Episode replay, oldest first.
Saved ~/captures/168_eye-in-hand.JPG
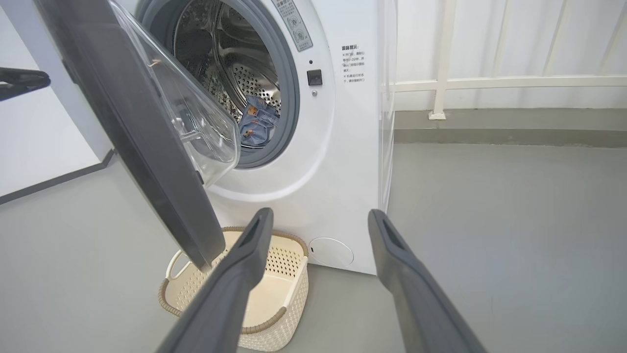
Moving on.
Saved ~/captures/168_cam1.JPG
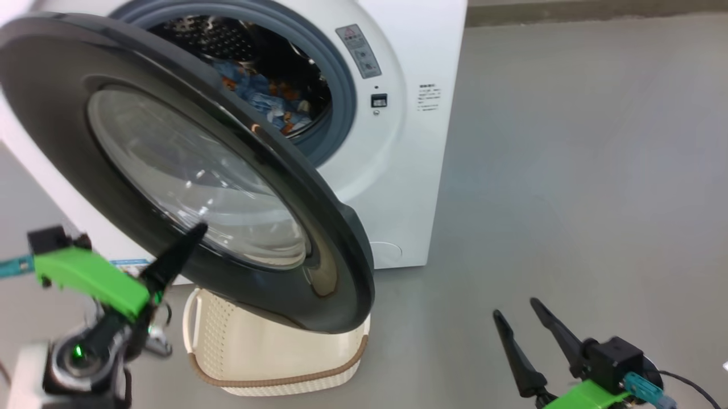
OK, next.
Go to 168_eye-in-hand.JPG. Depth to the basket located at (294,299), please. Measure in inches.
16.3 inches
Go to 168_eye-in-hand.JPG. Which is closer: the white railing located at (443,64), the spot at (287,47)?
the spot at (287,47)
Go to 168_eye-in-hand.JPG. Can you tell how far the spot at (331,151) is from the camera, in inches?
15.7 inches
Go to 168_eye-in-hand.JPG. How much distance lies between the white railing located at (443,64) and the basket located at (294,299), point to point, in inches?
41.0 inches
